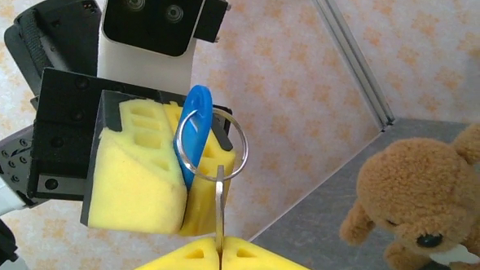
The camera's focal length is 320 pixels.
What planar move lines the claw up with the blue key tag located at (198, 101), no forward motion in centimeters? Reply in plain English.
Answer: 0.8 centimeters to the left and 3.8 centimeters up, roughly.
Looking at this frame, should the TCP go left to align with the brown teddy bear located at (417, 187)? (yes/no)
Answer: No.
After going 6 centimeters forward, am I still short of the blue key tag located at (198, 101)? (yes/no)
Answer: No.
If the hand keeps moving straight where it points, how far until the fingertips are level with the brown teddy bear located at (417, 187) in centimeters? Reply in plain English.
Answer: 19.1 centimeters in the pointing direction.
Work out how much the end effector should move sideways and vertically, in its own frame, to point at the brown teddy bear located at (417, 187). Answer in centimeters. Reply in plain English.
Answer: To line the gripper up with the brown teddy bear located at (417, 187) in its own frame, it should move 19.4 centimeters to the right and 11.3 centimeters down.
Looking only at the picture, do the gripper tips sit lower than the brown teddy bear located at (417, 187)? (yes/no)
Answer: Yes.
